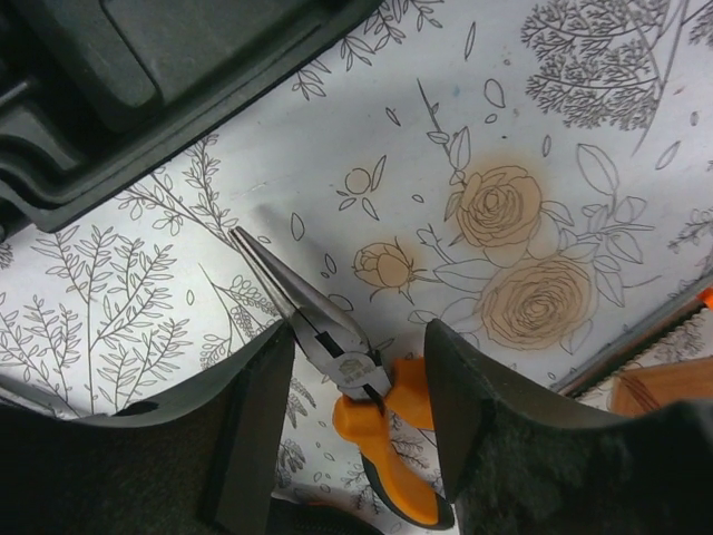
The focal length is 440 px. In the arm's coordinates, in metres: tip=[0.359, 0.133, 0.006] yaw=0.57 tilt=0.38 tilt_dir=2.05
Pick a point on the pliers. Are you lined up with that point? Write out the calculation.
Pliers: at (332, 340)
Going straight down, the gripper lands at: (358, 327)
Error right in the image ≈ -0.008 m
Error up in the image ≈ 0.004 m
Image right, in the arm's axes = (cos(yaw), sin(yaw)) = (cos(0.57), sin(0.57)) = (0.842, 0.540)
Image up, in the arm's axes = (-sin(yaw), cos(yaw)) = (-0.540, 0.842)
Move = error right · image right + error up · image up = -0.008 · (0.842, 0.540) + 0.004 · (-0.540, 0.842) = (-0.009, -0.001) m
Goal = tip + move = (0.359, 0.133) + (-0.009, -0.001) = (0.350, 0.132) m
Distance to move = √((-0.009)² + (-0.001)²) = 0.009 m
Lined up (within 0.02 m)? 0.009 < 0.02, so yes
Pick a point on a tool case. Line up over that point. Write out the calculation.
Tool case: at (113, 84)
Going straight down, the gripper lands at: (358, 327)
Error right in the image ≈ -0.058 m
Error up in the image ≈ 0.079 m
Image right, in the arm's axes = (cos(yaw), sin(yaw)) = (cos(0.57), sin(0.57)) = (0.842, 0.540)
Image up, in the arm's axes = (-sin(yaw), cos(yaw)) = (-0.540, 0.842)
Move = error right · image right + error up · image up = -0.058 · (0.842, 0.540) + 0.079 · (-0.540, 0.842) = (-0.091, 0.035) m
Goal = tip + move = (0.359, 0.133) + (-0.091, 0.035) = (0.268, 0.168) m
Distance to move = √((-0.091)² + 0.035²) = 0.097 m
Lined up already (within 0.02 m)? 0.097 ≥ 0.02, so no
